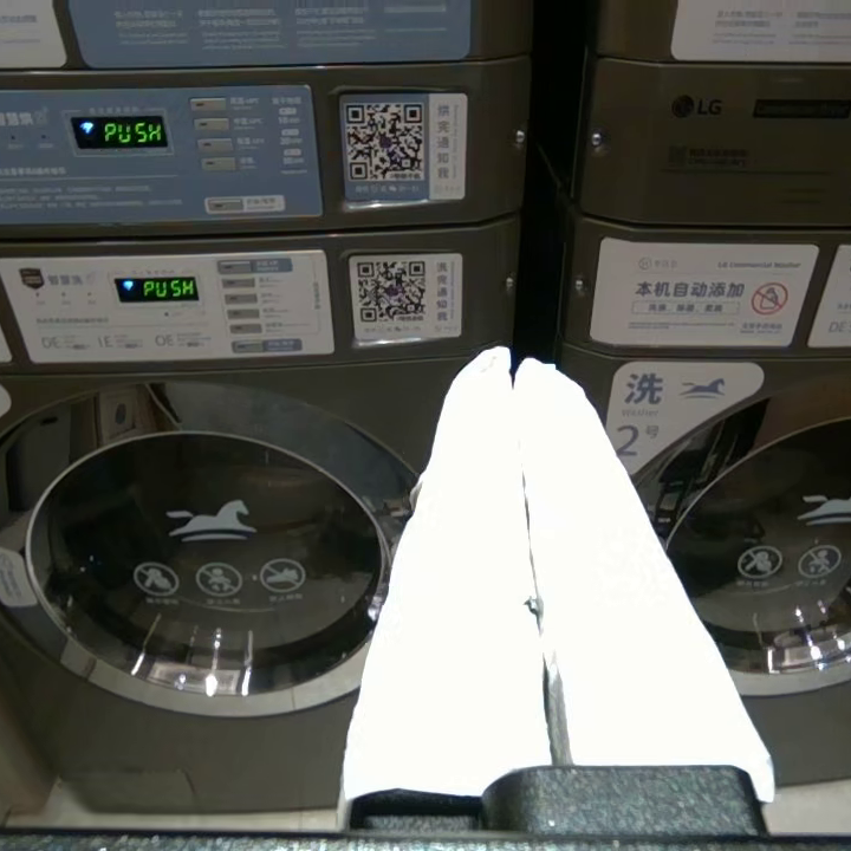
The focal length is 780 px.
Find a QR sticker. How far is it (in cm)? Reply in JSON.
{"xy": [407, 285], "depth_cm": 70.3}
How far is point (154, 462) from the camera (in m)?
0.828
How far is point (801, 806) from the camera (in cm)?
127.9
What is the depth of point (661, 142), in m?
0.626
